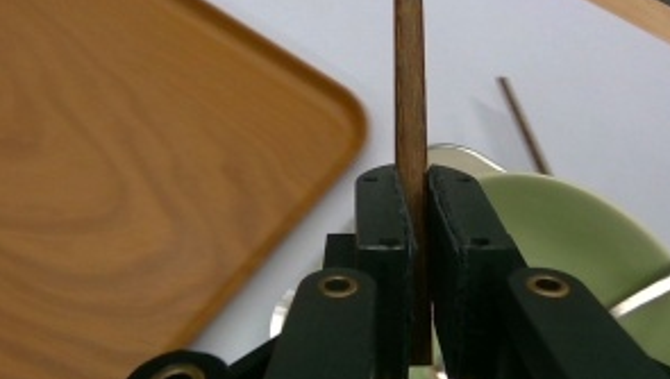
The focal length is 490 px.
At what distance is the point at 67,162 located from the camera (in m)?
0.243

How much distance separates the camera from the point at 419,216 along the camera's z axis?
9.9cm

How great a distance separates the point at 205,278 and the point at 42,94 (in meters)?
0.136

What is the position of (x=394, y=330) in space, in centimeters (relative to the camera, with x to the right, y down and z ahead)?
(1.0, 2.3, 7.9)

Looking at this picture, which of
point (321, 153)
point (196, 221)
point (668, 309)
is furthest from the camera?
point (321, 153)

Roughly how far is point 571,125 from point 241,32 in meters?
0.212

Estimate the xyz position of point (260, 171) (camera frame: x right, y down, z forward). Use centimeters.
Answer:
(-3.7, -0.9, 25.3)

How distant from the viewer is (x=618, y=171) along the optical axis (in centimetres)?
28.5

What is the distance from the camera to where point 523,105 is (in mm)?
305

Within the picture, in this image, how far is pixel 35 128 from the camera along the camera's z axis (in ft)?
0.824

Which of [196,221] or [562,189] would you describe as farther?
[196,221]

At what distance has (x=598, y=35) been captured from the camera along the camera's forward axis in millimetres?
356

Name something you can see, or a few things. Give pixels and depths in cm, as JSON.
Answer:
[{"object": "wooden chopstick", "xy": [409, 51], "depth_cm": 10.8}]

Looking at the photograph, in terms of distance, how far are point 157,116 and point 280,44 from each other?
0.297 feet

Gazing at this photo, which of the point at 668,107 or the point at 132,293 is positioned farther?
the point at 668,107

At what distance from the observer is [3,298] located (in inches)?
8.17

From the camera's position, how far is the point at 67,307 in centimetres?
20.8

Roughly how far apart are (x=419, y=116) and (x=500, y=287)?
4.5 cm
